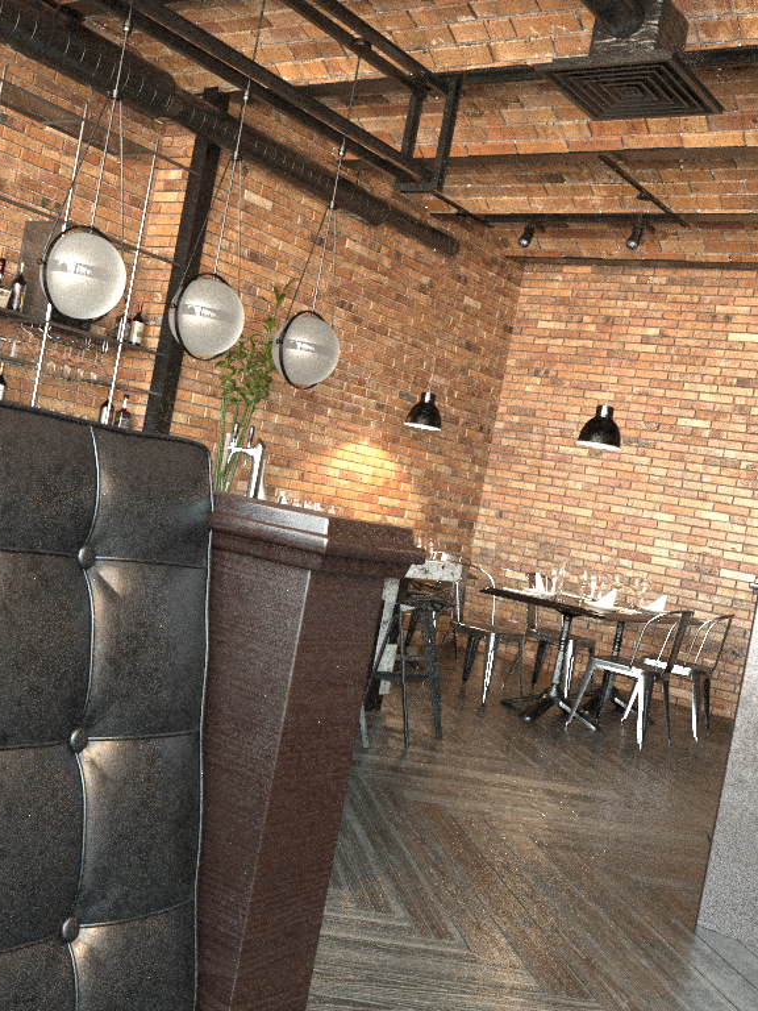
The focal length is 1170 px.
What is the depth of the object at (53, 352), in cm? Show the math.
Endpoints: (56, 340), (53, 377)
Real size: about 21.5 cm
Size in the image = sqrt((56 - 53)^2 + (377 - 340)^2) = 37 px
Depth = focal length * real size / size in the image = 1170 * 21.5 / 37 = 679.9 cm
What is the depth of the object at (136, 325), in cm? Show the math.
Endpoints: (139, 304), (134, 346)
Real size: about 26.3 cm
Size in the image = sqrt((139 - 134)^2 + (346 - 304)^2) = 42 px
Depth = focal length * real size / size in the image = 1170 * 26.3 / 42 = 732.6 cm
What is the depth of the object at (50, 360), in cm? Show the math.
Endpoints: (58, 342), (45, 378)
Real size: about 22.7 cm
Size in the image = sqrt((58 - 45)^2 + (378 - 342)^2) = 38 px
Depth = focal length * real size / size in the image = 1170 * 22.7 / 38 = 698.9 cm
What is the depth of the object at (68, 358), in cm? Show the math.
Endpoints: (67, 346), (68, 380)
Real size: about 20.0 cm
Size in the image = sqrt((68 - 67)^2 + (380 - 346)^2) = 34 px
Depth = focal length * real size / size in the image = 1170 * 20.0 / 34 = 688.2 cm
